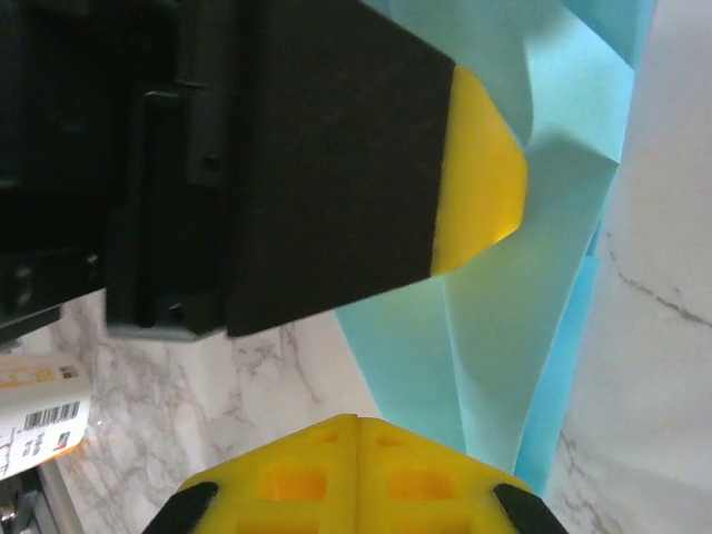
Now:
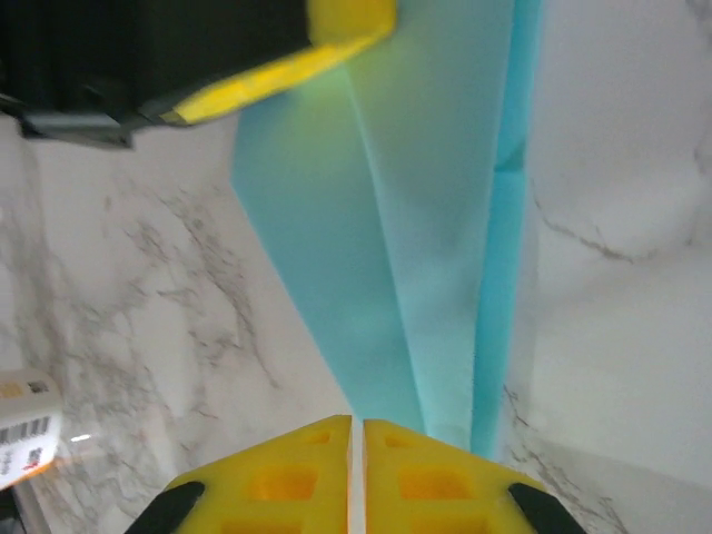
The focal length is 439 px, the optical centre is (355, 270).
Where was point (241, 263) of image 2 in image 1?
hidden
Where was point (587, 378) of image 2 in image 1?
[653, 438]
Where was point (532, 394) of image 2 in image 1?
[591, 445]
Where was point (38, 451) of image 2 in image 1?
[67, 434]
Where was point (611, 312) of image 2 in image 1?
[684, 375]
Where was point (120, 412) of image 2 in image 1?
[151, 405]
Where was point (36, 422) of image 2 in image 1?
[66, 406]
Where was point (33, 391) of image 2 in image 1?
[65, 376]
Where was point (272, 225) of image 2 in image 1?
hidden
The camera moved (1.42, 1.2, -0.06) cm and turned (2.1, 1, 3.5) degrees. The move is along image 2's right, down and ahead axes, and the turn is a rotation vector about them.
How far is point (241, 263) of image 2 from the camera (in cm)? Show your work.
Match in image 1: hidden, so can't triangulate
Depth ~ 15.7 cm
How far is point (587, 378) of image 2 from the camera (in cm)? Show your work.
Match in image 1: (653, 438)
Lens distortion: small
Corrected for the turn = (653, 438) rotated by (-2.1, -1, -3.5) degrees = (656, 436)
Shift in x = 656 - 587 = 69 px
Pixels from centre = 656 - 355 = 301 px
Depth = (focal length * move right - pixels from centre * move ahead) / shift = (439 * 1.42 - 301 * (-0.06)) / 69 = (623.38 - (-18.06)) / 69 = 641.44 / 69 = 9.3 cm
